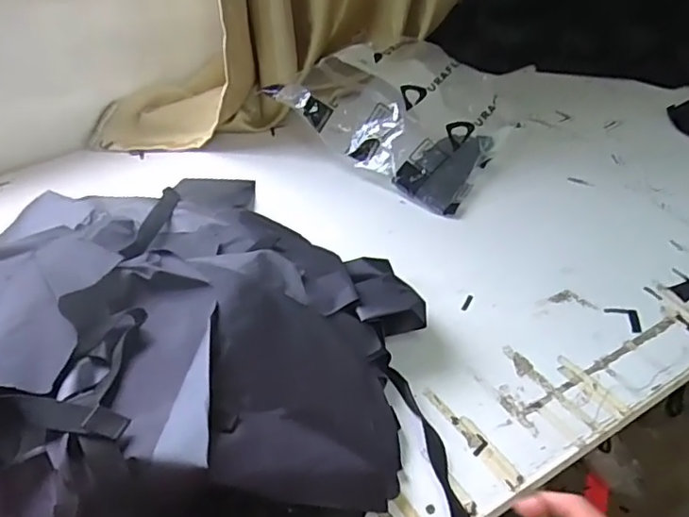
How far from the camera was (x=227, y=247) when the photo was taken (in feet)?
2.078

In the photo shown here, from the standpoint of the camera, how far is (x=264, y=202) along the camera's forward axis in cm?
84.9

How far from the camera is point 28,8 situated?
0.885 m

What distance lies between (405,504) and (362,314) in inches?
7.00

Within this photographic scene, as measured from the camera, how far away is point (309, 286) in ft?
1.963

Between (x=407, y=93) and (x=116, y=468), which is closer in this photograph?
(x=116, y=468)

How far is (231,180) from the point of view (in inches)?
35.31

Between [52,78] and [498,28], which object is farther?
[498,28]

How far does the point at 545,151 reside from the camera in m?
0.876

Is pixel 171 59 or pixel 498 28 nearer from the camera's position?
pixel 171 59

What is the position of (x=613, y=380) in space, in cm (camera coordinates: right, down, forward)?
(26.5, 12.0, 56.7)

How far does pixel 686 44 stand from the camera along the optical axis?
1110 mm

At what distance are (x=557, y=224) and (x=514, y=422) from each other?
0.300m

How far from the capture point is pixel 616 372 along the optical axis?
22.62 inches

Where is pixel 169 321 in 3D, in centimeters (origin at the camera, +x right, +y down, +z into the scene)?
(-16.3, 5.8, 53.7)

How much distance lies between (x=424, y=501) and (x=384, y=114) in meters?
0.531

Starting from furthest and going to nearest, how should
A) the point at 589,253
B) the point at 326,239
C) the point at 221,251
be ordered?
1. the point at 326,239
2. the point at 589,253
3. the point at 221,251

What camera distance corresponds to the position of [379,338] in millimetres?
572

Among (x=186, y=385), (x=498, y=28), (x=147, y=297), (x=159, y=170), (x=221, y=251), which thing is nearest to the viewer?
(x=186, y=385)

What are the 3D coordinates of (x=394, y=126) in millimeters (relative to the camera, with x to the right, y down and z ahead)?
(71, -188, 823)

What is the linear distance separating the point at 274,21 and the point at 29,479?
2.422ft

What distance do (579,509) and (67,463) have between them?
0.354m

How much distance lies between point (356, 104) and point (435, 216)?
226 mm
